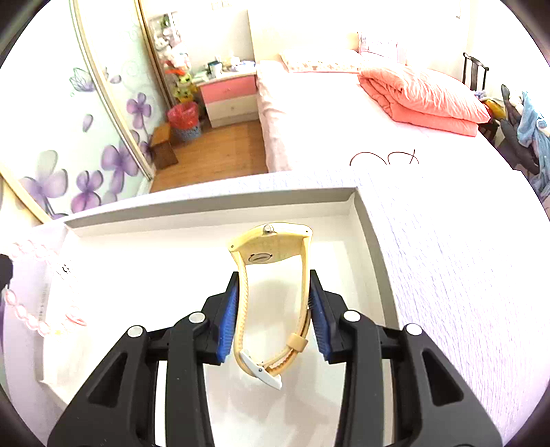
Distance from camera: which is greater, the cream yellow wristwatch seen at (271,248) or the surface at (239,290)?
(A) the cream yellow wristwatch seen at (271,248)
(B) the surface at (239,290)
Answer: A
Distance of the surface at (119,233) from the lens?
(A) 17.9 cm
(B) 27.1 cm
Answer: A
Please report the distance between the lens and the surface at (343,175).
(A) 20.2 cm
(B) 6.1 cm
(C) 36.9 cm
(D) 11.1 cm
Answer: A
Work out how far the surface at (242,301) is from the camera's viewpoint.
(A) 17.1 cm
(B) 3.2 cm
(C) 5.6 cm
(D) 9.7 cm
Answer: D
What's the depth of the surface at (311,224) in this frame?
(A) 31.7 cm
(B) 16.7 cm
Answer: B
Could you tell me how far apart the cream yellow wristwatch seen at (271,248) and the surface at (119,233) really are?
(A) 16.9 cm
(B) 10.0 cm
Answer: A
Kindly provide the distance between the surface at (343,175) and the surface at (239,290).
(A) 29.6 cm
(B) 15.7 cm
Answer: B
